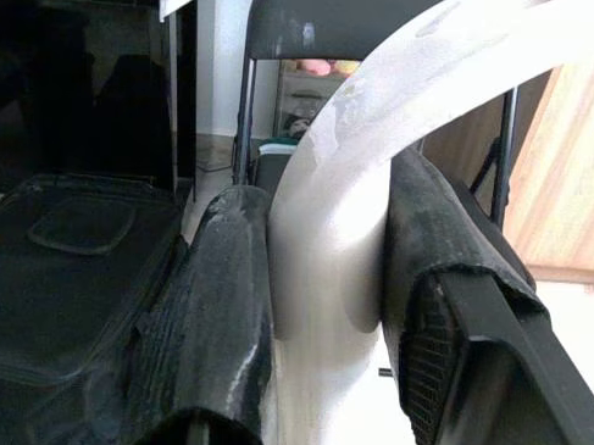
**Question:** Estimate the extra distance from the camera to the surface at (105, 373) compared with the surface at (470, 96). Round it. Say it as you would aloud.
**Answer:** Twenty-five inches.

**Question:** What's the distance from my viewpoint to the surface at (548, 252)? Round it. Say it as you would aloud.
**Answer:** Forty-four inches.

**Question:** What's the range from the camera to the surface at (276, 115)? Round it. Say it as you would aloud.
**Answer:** Forty-seven inches.

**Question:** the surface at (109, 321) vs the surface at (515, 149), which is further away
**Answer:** The surface at (515, 149).

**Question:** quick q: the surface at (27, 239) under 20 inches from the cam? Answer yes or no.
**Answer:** No.

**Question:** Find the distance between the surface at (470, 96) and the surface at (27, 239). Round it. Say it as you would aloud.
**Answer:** Thirty-six inches.

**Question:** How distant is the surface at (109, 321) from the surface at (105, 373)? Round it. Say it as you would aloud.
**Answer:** Three inches.

